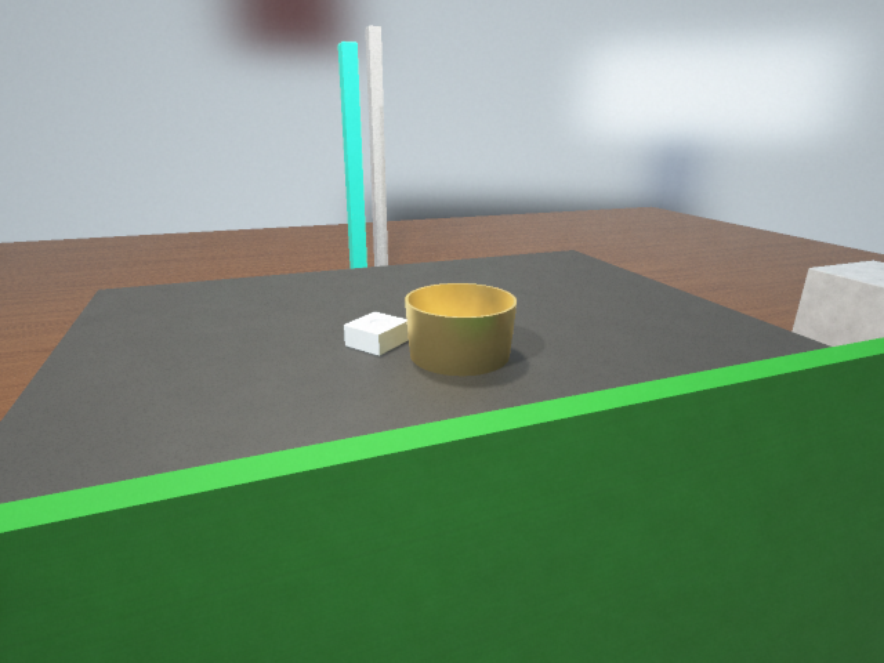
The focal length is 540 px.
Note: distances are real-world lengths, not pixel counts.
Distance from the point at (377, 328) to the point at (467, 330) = 16.1 centimeters
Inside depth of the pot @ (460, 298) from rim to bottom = 7.6 centimeters
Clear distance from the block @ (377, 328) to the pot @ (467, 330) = 1.9 centimeters
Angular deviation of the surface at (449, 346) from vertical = 4 deg
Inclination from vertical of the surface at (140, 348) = 90 deg
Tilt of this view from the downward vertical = 69 deg
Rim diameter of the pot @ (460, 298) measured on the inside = 14.8 centimeters
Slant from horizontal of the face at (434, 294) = 87 deg
